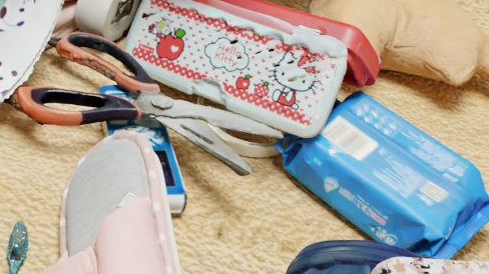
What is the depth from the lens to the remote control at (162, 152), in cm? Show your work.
Opposite edges: (99, 88), (186, 197)
Real size parallel to the image plane ≈ 10.8 cm
Apparent size = √((186 − 99)² + (197 − 88)²) = 139 px
Focal length ≈ 920 px
Depth = focal length × real size ÷ apparent size = 920 × 10.8 ÷ 139 = 71.5 cm
